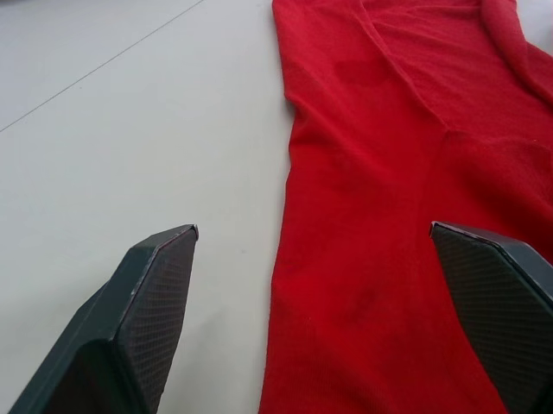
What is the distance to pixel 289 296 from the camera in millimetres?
121

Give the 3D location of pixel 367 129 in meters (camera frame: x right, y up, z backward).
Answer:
(0.053, 0.044, -0.197)

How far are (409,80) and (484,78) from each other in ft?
0.19

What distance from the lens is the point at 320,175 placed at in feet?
0.54

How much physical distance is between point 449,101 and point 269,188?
14.6cm

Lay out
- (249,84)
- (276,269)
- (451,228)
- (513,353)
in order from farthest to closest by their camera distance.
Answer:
(249,84) → (276,269) → (451,228) → (513,353)

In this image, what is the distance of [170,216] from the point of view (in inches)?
5.45

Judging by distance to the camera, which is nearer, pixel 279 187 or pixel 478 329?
pixel 478 329

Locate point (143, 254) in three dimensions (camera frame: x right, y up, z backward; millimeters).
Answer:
(-28, -10, -71)

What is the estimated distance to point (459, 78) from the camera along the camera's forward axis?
0.23 metres

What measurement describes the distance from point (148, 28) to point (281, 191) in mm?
235

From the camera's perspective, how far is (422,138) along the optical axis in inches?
7.48

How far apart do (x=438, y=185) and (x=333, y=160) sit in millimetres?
53

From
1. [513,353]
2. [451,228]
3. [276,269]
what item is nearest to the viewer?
[513,353]

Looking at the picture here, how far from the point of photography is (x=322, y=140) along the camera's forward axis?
0.18 m

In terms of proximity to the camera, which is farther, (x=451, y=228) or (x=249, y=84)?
(x=249, y=84)

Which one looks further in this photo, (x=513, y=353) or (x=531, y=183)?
(x=531, y=183)

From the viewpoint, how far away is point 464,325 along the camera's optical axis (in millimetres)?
82

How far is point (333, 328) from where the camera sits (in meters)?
0.11

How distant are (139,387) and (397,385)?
0.254ft

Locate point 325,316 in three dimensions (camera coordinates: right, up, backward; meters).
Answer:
(0.017, -0.038, -0.116)

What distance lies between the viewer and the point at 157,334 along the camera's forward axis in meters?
0.07

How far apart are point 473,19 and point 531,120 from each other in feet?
0.51
